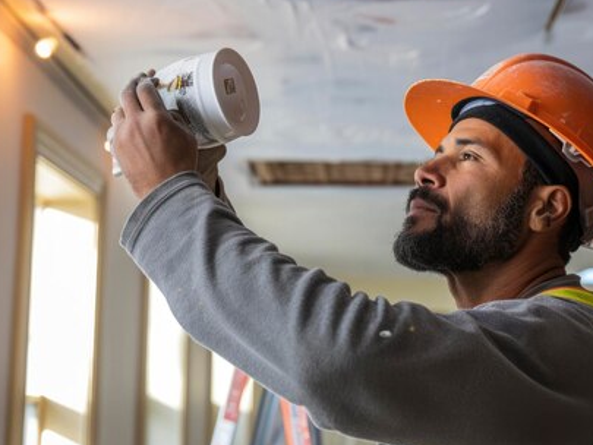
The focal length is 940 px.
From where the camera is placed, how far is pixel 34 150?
10.3 feet

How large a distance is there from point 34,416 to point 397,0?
216cm

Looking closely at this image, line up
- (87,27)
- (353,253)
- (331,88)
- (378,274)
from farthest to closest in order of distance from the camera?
(378,274)
(353,253)
(331,88)
(87,27)

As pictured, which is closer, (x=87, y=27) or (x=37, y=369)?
(x=87, y=27)

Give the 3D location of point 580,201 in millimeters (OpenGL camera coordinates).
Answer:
(405, 30, -1324)

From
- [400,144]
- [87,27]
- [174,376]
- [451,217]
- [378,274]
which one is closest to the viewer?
[451,217]

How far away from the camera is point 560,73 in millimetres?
1337

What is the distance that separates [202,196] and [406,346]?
25 cm

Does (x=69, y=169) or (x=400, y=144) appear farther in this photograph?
(x=400, y=144)

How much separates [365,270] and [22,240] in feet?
21.7

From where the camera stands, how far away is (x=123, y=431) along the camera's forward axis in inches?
176

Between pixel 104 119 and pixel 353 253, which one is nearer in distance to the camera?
pixel 104 119

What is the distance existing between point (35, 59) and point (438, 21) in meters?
1.37

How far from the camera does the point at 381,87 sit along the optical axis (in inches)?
143

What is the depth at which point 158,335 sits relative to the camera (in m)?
5.85

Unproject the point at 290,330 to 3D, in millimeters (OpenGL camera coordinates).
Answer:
(-5, -94, -827)

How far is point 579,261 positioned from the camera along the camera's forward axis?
8.08 meters

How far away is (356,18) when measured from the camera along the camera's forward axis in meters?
2.95

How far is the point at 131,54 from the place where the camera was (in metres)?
3.34

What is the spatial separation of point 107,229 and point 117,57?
1.02 m

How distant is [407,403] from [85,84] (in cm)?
311

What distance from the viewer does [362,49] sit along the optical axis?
127 inches

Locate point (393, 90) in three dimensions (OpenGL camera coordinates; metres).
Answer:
(0.38, 0.52, -3.66)
